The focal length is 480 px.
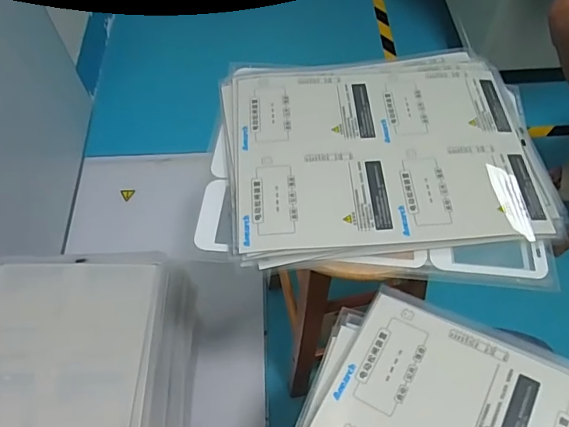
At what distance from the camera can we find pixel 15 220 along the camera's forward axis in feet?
3.51

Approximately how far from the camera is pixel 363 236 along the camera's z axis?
55.3 cm

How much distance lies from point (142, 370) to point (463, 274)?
536 mm

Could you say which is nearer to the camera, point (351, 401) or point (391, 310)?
point (351, 401)

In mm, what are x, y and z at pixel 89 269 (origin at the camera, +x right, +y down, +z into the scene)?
(-346, 101, 880)

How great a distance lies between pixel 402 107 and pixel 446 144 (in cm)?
8.2

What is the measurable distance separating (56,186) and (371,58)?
3.549 ft

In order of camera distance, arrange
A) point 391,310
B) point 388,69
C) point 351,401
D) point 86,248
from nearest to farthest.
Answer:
point 351,401 → point 391,310 → point 388,69 → point 86,248

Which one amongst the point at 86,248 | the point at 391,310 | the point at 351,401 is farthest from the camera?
the point at 86,248

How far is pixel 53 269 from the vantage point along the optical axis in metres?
0.87

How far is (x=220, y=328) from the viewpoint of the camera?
4.226 feet

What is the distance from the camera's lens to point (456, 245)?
55.2cm

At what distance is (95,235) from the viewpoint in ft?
4.33

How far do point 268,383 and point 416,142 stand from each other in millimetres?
696

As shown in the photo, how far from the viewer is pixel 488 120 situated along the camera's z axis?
638 mm

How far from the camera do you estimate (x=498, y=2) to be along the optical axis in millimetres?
1224

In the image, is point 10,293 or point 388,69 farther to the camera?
point 10,293

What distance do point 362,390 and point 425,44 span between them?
4.786 ft

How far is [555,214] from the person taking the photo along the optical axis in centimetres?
55.9

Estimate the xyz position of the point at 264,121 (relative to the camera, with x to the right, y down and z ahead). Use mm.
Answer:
(-26, -122, 645)

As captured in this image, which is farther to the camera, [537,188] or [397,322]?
[537,188]

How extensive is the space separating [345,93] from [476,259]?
28.6 cm

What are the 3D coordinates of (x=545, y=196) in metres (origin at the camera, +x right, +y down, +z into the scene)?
(0.318, -0.020, 0.573)
